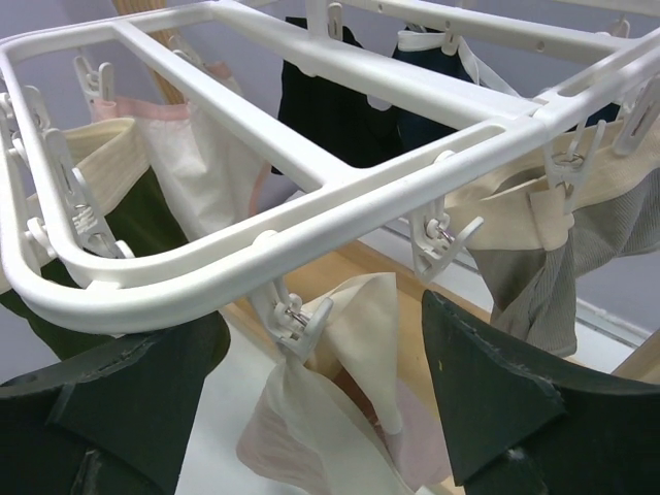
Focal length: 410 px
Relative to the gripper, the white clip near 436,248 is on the right.
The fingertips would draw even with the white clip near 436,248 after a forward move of 3.3 centimeters.
